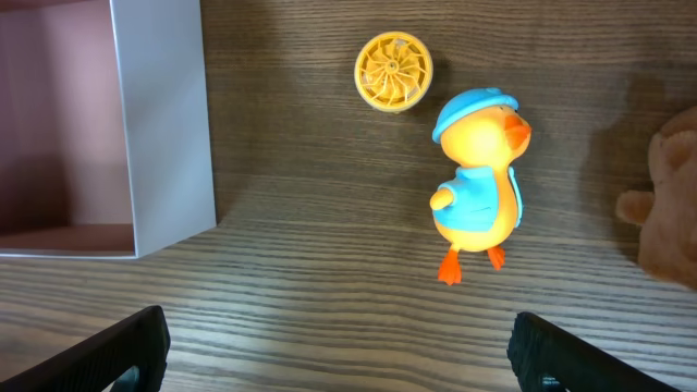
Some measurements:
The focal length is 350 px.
ok so pixel column 261, row 370 and pixel column 431, row 56, which one is further away from the camera in this shot
Tell me briefly.
The farther one is pixel column 261, row 370.
Between pixel column 58, row 343 and pixel column 465, row 151, which is further from where the shot was taken? Tell me briefly.
Pixel column 58, row 343 is farther.
From the camera's point of view, is pixel column 503, row 212 more than 30 centimetres away? Answer yes or no.
No.
From the camera, how far is pixel column 90, row 288? Tell me briefly.
It's roughly 32.4 centimetres from the lens.
In this picture, how far from the camera is pixel column 54, row 270? Tell me briefly.
32.8 centimetres, roughly.
